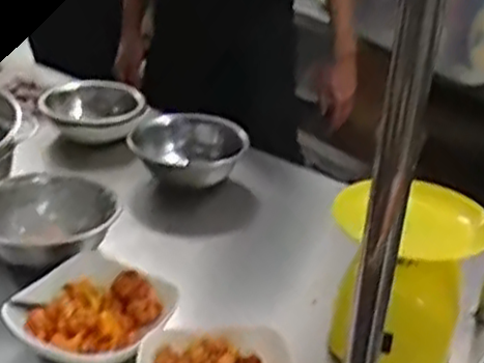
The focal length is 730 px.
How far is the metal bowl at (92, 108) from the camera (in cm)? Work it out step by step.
Endpoints: (37, 106), (148, 106)
True size ≈ 17.5 cm
Size in pixels = 148 - 37 = 111 px
Depth = focal length × true size / size in pixels = 730 × 17.5 / 111 = 115.1 cm
